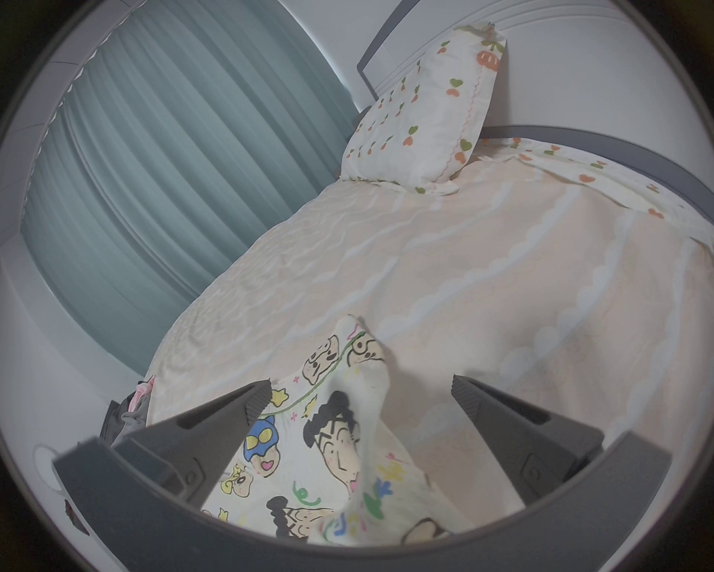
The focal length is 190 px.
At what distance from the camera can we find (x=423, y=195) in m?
0.293

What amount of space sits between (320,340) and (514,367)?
16.7cm

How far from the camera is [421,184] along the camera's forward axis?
29.2 cm

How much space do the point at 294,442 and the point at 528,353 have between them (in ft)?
0.546

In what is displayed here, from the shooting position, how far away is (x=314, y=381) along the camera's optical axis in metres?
0.158

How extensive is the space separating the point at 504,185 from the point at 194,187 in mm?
1452

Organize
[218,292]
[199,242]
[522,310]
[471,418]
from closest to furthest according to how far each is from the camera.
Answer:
[471,418] < [522,310] < [218,292] < [199,242]

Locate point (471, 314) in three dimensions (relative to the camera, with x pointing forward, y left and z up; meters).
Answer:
(0.126, -0.084, -0.019)

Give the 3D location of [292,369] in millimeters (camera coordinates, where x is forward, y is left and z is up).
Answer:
(185, 65, -85)

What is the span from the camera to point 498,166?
234 millimetres

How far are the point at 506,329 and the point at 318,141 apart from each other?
4.279 ft

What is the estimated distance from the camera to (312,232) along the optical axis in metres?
0.470

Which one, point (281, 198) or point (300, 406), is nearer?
point (300, 406)

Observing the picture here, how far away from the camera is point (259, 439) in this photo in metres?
0.128

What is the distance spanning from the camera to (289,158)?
38.84 inches

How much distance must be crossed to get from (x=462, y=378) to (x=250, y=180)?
132.3 cm

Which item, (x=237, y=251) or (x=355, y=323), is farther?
(x=237, y=251)

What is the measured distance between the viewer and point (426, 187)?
28.8cm

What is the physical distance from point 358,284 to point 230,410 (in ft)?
0.592

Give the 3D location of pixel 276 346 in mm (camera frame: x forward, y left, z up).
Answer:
(229, 101, -75)

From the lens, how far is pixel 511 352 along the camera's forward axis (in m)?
0.096

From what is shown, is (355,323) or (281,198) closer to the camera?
(355,323)

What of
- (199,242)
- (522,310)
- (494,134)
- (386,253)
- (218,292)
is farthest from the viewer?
(199,242)
